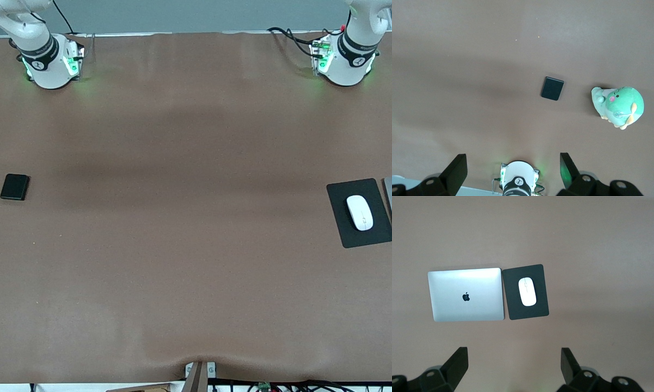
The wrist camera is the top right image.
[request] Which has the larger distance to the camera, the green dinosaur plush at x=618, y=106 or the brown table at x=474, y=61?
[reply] the brown table
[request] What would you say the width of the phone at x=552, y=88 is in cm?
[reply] approx. 7.5 centimetres
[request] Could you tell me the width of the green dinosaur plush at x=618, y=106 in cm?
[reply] approx. 16.3 centimetres
